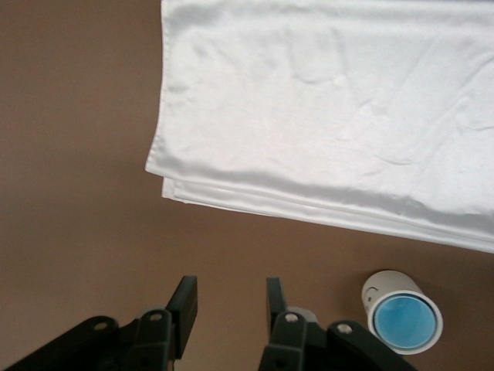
### In the wrist cam, what up/down offset separates the end effector's pointing axis from the cup @ column 400, row 321?
1: 15.0 centimeters down
2: 15.0 centimeters up
1

### Find the distance between the cup @ column 400, row 321 and the camera.
1: 12.8 centimeters
2: 77.0 centimeters
3: 23.2 centimeters
4: 42.3 centimeters
4

### how much to nudge the hand left or right for the mug @ column 386, row 284
1: 21.3 centimeters right
2: 21.3 centimeters left
1

### Along the gripper's axis, how far is the mug @ column 386, row 284 ahead of the jaws?
1: 51.0 centimeters
2: 27.0 centimeters
2

